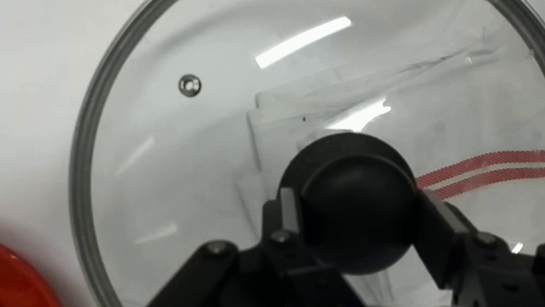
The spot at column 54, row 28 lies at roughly 28 cm from the camera.
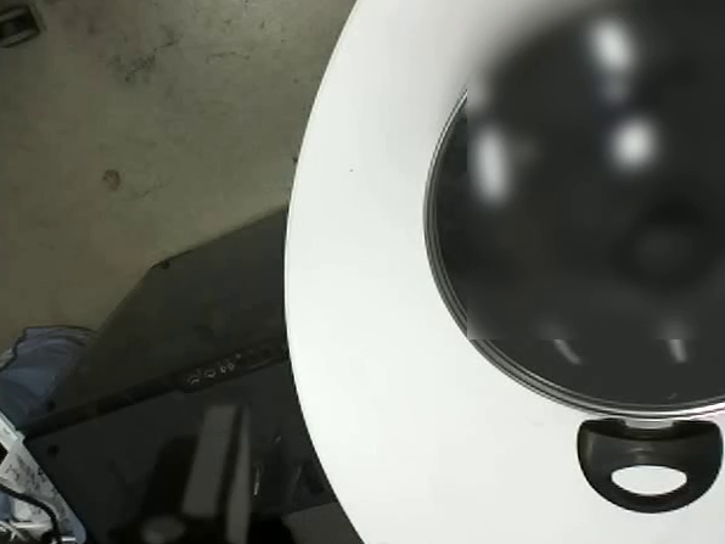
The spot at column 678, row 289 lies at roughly 51 cm from the camera.
